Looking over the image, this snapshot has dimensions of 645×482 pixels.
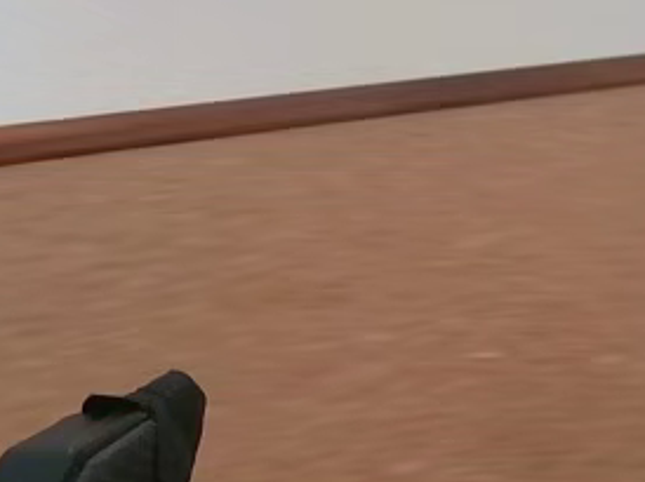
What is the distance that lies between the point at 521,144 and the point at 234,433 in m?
0.13

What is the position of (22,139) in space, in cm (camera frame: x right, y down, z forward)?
(-7.8, -2.6, 25.9)

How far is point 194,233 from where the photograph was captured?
22.6 centimetres

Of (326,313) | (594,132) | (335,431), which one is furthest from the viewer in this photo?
(594,132)

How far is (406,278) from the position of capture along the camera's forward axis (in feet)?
0.69

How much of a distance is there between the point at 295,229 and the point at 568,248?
6.6 cm

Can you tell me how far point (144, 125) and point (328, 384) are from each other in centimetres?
11.5

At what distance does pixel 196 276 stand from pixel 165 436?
0.12m

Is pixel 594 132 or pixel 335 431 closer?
pixel 335 431

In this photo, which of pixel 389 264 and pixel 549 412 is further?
pixel 389 264

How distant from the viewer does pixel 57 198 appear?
0.785ft

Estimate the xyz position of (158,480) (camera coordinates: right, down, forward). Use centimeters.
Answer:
(-1.6, 2.4, 9.2)

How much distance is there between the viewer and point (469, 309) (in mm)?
201

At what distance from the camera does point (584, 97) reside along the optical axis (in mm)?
292

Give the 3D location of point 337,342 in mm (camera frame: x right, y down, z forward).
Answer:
(3, 21, 192)

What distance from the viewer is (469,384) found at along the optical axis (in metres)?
0.18

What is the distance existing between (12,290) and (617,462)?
0.13 meters

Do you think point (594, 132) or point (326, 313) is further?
point (594, 132)

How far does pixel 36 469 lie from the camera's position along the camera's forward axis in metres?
0.08

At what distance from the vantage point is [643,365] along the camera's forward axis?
0.18 meters

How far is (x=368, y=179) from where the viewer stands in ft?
0.81

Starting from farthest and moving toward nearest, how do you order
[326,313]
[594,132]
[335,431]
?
1. [594,132]
2. [326,313]
3. [335,431]

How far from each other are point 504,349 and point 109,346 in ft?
0.26
